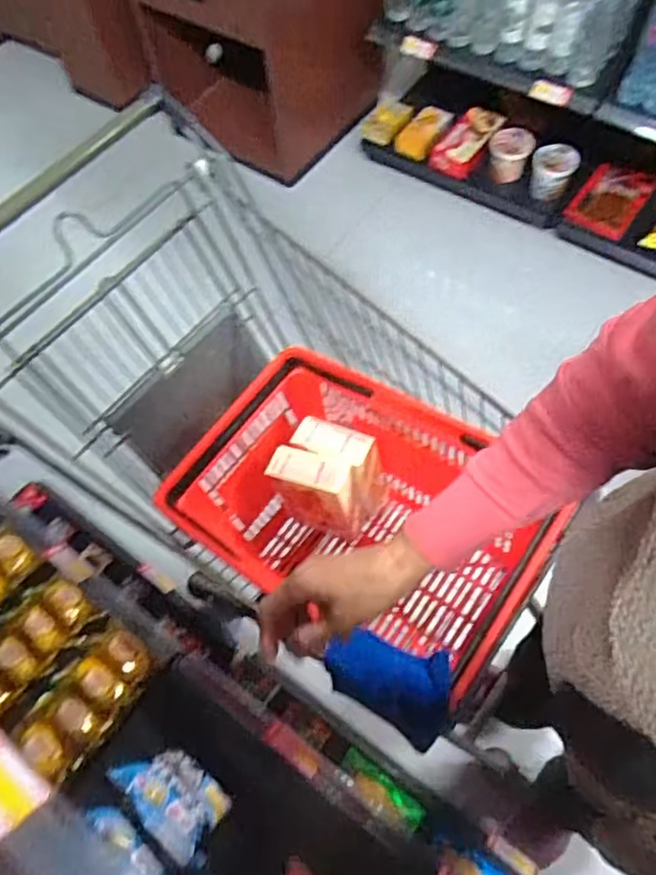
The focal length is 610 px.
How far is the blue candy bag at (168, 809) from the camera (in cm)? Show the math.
Opposite edges: (125, 763), (199, 863)
Actual size ≈ 15.9 cm
Size in the image = √((199 - 125)² + (863 - 763)²) = 124 px
Distance from the camera = focal length · actual size / size in the image = 610 · 15.9 / 124 = 78.2 cm
